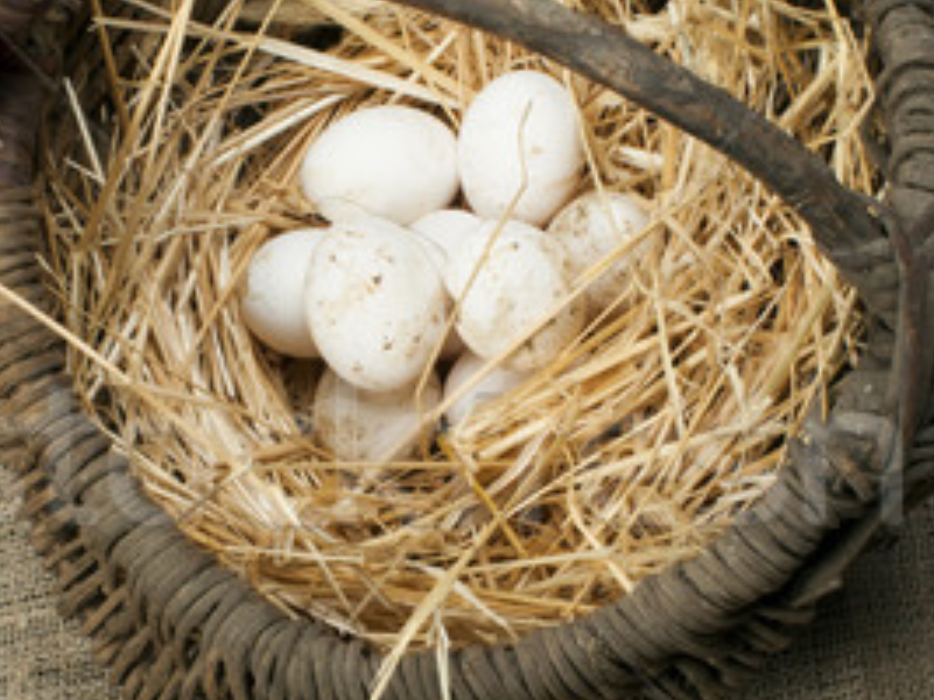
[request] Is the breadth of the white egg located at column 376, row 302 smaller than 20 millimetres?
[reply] No
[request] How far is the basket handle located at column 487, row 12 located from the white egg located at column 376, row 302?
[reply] 153 millimetres
